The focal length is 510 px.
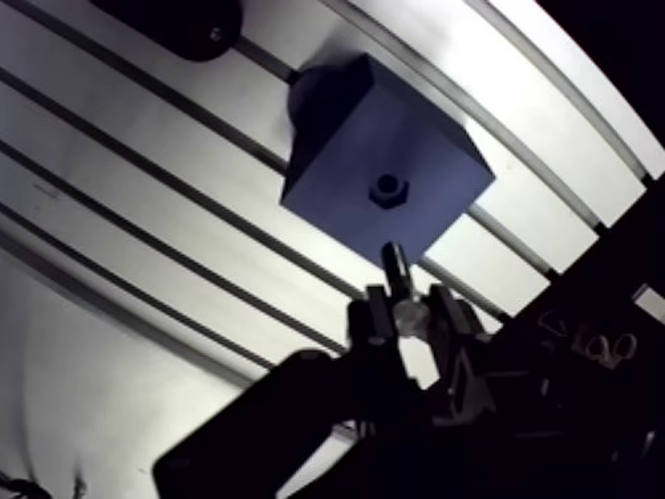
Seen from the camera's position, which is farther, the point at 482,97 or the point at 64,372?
the point at 64,372

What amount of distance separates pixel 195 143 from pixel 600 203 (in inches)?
10.60

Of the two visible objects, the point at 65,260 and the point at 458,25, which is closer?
the point at 458,25

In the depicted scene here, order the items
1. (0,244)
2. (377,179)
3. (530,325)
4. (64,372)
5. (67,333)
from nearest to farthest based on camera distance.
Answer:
(377,179) < (0,244) < (67,333) < (64,372) < (530,325)

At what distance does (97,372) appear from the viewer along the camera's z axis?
40.2 centimetres

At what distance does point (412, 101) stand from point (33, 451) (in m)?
0.550

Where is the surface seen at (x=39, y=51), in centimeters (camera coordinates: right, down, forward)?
(-18.2, -12.5, 26.2)

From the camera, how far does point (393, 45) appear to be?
27.0 centimetres

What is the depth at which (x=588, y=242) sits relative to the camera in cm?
33.0

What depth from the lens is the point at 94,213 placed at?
327 millimetres

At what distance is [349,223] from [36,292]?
26.9cm

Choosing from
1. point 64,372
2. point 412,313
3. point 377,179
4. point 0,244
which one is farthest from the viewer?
point 64,372

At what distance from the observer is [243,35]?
0.262 m

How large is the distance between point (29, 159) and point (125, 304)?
134 millimetres

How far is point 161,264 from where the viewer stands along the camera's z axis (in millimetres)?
349

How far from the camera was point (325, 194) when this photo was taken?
0.239m

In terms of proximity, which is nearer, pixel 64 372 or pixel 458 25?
pixel 458 25

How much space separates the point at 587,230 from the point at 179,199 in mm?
278

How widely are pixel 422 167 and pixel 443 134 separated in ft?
0.060

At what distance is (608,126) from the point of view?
290 mm

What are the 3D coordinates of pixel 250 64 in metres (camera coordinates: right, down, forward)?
(-0.046, -0.105, 0.272)

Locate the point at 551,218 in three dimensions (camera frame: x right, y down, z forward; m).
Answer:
(0.148, -0.021, 0.321)

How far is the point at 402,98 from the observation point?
0.221 m
